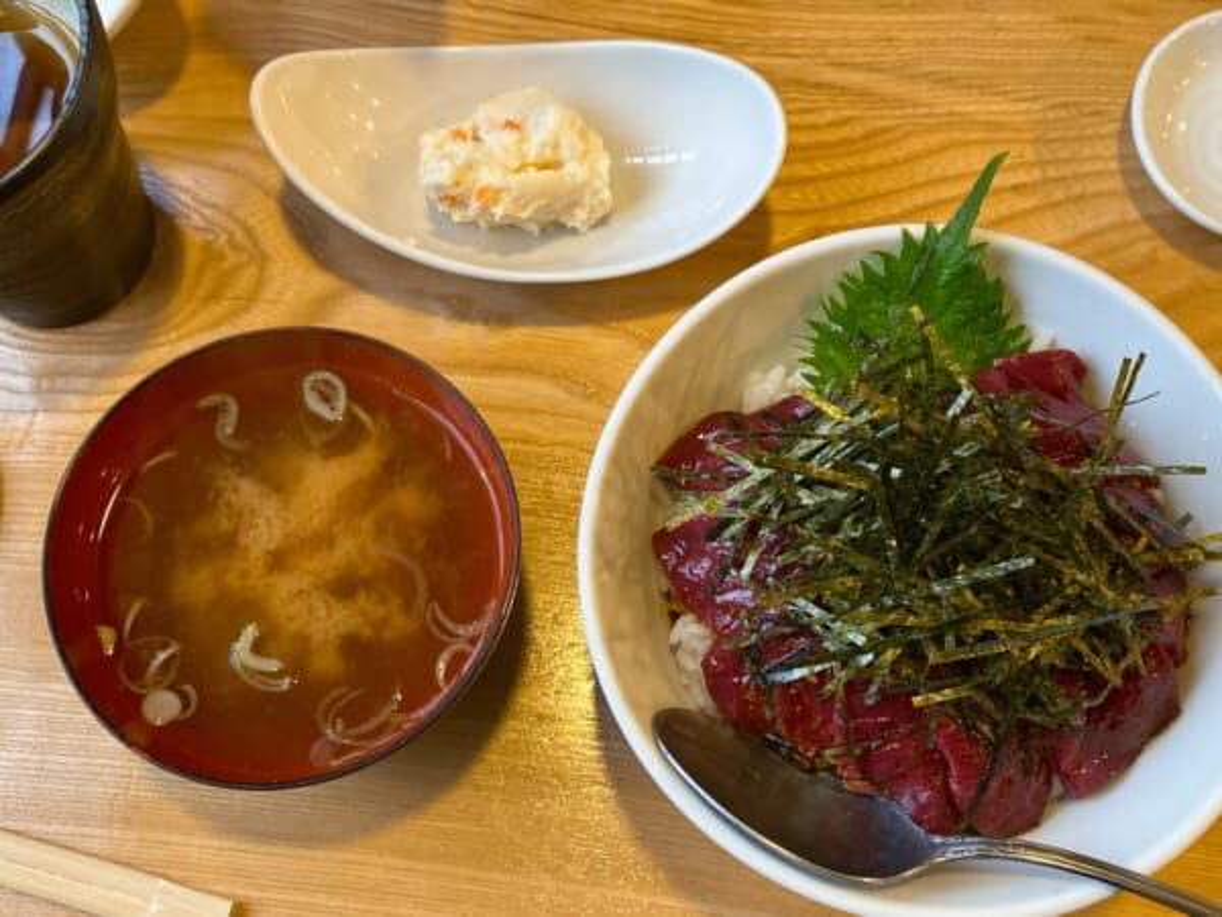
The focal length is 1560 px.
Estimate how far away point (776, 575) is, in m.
0.35
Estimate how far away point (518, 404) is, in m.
0.41
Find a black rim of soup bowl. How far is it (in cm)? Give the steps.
Location: (113, 477)
Endpoints: (43, 567), (516, 506)
Span in the image = sqrt((516 - 43)^2 + (567 - 506)^2) = 477 px
Physical span: about 11.4 cm
Distance from the camera = focal length * physical span / span in the image = 1560 * 11.4 / 477 = 37.3 cm
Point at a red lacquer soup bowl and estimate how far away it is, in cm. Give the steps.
Location: (280, 557)
Endpoints: (76, 683), (487, 430)
Span in the image = sqrt((487 - 76)^2 + (683 - 430)^2) = 483 px
Physical span: about 11.7 cm
Distance from the camera = focal length * physical span / span in the image = 1560 * 11.7 / 483 = 37.8 cm
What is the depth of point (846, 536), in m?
0.35
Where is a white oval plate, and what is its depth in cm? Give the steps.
Location: (614, 86)
Endpoints: (259, 131), (781, 159)
Span in the image = sqrt((781 - 259)^2 + (159 - 131)^2) = 523 px
Physical span: about 14.9 cm
Distance from the camera = focal length * physical span / span in the image = 1560 * 14.9 / 523 = 44.4 cm
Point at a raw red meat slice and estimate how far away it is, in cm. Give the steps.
Location: (1119, 726)
Endpoints: (1064, 785), (1174, 665)
Span in the image = sqrt((1174 - 1064)^2 + (785 - 665)^2) = 163 px
Physical span: about 3.6 cm
Distance from the camera = focal length * physical span / span in the image = 1560 * 3.6 / 163 = 34.5 cm
